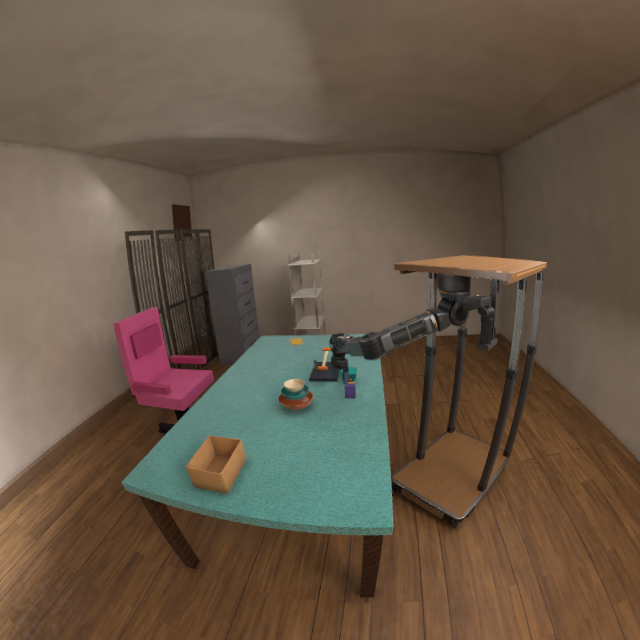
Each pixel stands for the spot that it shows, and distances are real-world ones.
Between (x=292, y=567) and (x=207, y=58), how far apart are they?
317.2cm

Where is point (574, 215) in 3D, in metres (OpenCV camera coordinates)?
(2.689, -1.104, 2.217)

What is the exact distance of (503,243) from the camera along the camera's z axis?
4089 millimetres

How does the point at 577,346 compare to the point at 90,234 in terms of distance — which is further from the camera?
the point at 90,234

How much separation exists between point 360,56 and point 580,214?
2578mm

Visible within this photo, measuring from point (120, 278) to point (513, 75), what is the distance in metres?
4.555

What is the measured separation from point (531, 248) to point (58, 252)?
559.2 centimetres

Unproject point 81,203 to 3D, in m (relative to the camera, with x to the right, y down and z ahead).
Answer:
(-2.591, -1.266, 2.351)

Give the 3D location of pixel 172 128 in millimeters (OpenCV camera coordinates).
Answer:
(-1533, -1990, 2402)

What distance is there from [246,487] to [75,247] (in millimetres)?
3012

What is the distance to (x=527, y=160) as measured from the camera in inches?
115.03

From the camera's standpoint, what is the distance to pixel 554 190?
249.2 centimetres

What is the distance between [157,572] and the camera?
3.585 ft

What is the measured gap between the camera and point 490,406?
100.29 inches

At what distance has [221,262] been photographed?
485.2 centimetres

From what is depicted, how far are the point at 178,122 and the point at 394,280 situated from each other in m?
3.665

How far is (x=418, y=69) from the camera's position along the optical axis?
5.479 feet

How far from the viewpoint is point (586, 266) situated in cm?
214.4

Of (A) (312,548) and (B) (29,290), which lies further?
(B) (29,290)

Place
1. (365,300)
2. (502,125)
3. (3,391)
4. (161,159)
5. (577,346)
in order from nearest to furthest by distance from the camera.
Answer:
(3,391) → (577,346) → (502,125) → (161,159) → (365,300)

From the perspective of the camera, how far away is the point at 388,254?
174.70 inches

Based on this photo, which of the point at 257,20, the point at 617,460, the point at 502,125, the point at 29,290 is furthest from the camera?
the point at 502,125
